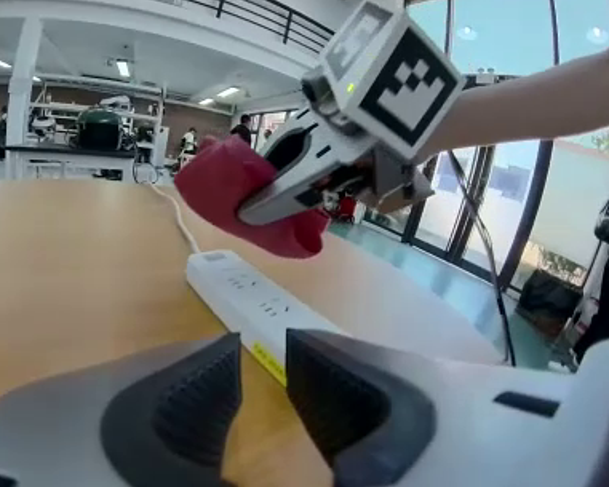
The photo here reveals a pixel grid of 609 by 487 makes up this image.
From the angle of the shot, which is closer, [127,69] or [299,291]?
[299,291]

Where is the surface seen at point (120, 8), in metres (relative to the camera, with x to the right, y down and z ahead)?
(-2.372, -3.166, 1.748)

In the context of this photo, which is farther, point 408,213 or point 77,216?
point 408,213

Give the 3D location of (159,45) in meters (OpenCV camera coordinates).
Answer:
(-2.330, -3.302, 2.753)

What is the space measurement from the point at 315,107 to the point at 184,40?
406.7 centimetres

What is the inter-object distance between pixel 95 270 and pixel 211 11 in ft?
15.358

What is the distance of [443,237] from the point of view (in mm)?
4033

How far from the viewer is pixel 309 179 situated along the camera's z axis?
0.180 metres

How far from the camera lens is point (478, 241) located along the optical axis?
3.677 m

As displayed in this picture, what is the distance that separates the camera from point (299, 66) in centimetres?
379.8

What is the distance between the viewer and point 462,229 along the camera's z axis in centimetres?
379.8

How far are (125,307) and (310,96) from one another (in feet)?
0.861

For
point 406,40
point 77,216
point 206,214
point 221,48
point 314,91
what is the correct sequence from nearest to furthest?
1. point 406,40
2. point 314,91
3. point 206,214
4. point 77,216
5. point 221,48

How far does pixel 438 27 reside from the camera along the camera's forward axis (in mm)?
3217

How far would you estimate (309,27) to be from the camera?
3799mm

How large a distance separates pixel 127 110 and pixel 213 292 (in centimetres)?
386.0

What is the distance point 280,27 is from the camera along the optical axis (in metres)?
3.489

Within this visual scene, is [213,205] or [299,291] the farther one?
[299,291]

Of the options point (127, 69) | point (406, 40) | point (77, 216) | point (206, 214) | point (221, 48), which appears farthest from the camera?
point (127, 69)

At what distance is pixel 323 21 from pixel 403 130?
5986 millimetres

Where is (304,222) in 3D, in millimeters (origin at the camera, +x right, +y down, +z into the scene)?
(0, -21, 246)

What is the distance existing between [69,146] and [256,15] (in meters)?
3.981

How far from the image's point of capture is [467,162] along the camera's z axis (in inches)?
143.49
